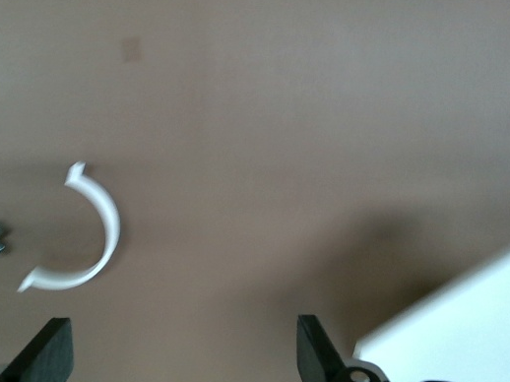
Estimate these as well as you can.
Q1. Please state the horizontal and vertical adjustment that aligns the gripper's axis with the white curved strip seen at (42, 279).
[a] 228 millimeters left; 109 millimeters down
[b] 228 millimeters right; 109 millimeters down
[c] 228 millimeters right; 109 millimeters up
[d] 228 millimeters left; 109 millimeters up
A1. [a] 228 millimeters left; 109 millimeters down

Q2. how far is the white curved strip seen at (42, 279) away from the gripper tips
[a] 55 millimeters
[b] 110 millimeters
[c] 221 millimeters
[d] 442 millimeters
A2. [d] 442 millimeters

